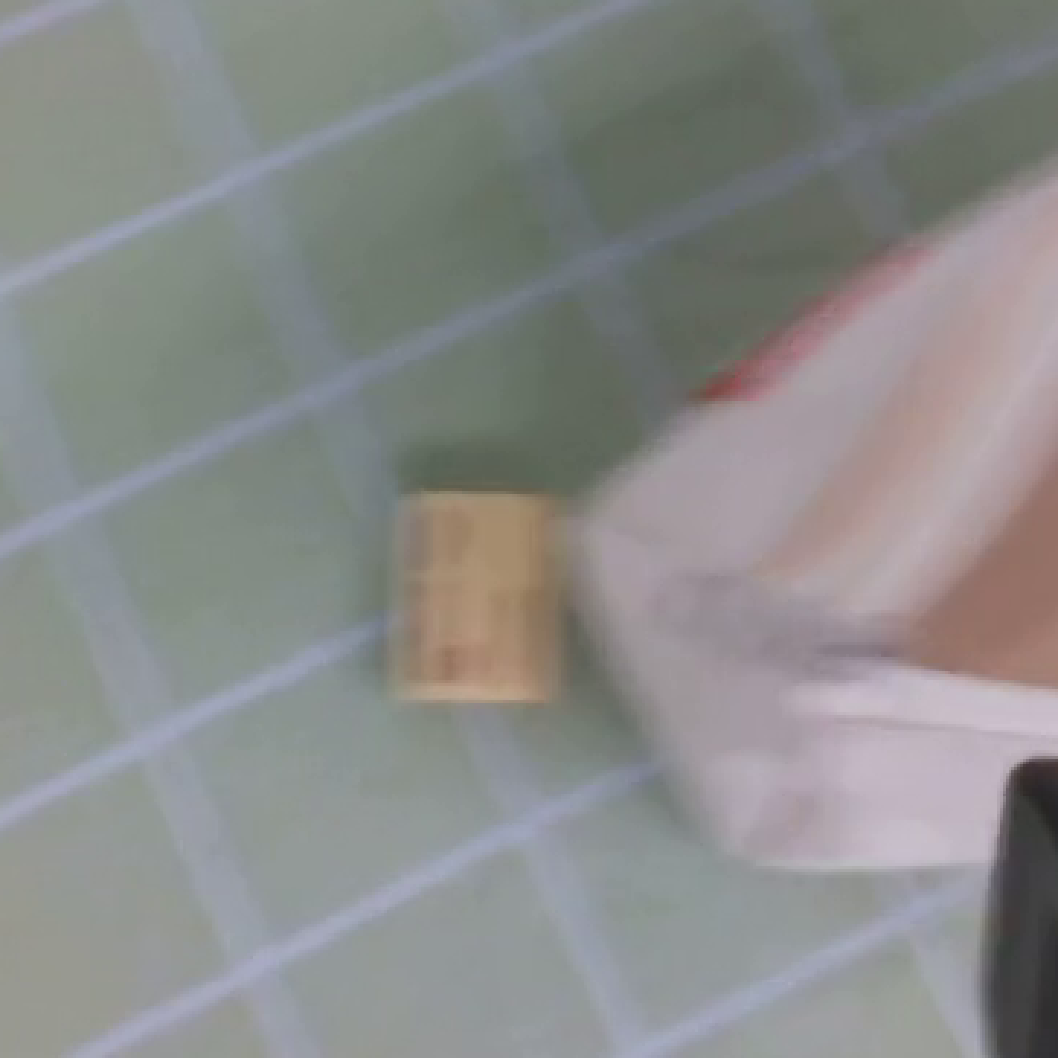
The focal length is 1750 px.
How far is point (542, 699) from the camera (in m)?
0.291
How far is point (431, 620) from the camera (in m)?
0.291
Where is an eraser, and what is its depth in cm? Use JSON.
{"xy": [478, 594], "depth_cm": 29.2}
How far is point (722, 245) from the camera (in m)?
0.308
